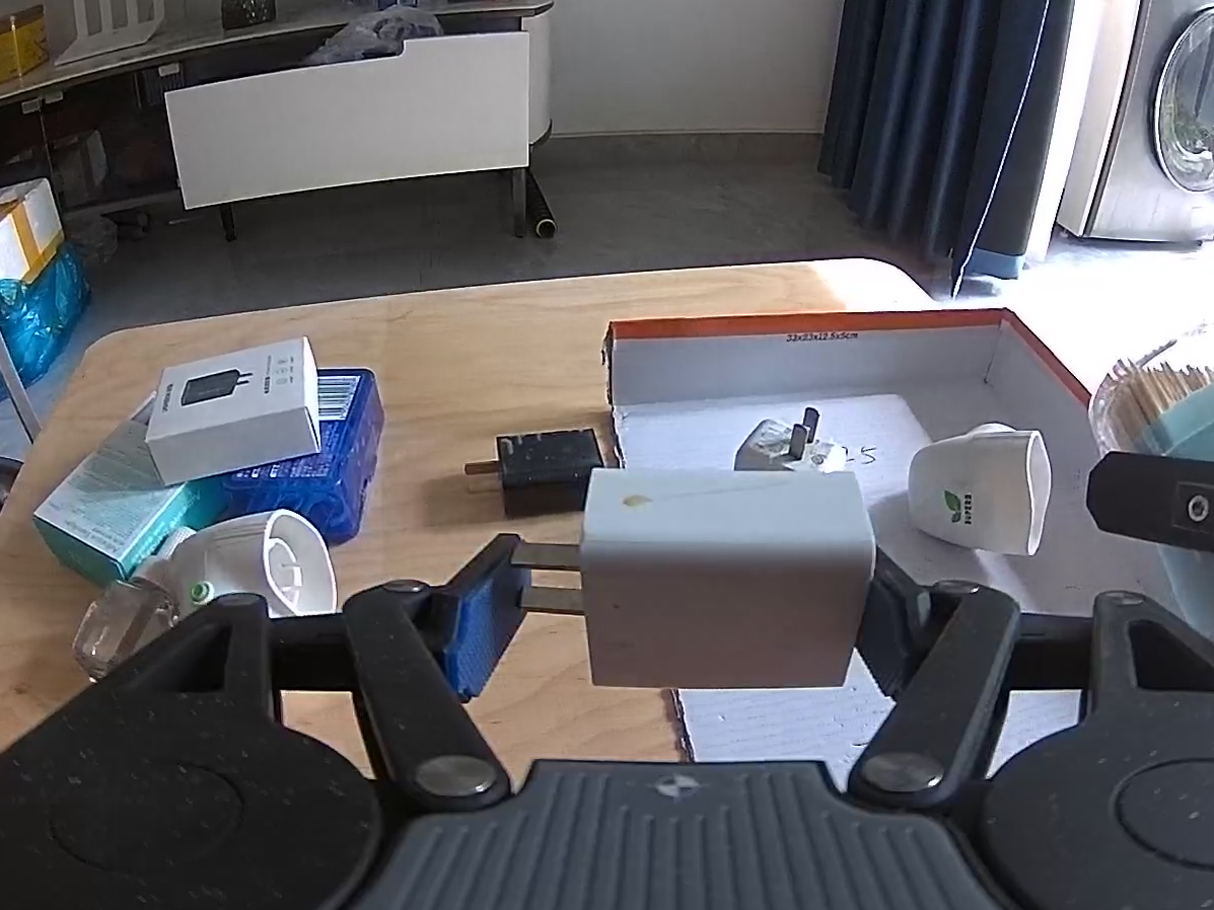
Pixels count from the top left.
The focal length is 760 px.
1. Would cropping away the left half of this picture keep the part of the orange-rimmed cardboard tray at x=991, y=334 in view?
yes
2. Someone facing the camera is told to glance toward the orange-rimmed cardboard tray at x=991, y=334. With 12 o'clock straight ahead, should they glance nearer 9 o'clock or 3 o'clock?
9 o'clock
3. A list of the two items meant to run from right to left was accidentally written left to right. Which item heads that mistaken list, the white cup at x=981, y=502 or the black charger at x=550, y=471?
the black charger
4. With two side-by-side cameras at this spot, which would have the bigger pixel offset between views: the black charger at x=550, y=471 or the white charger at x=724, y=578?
the white charger
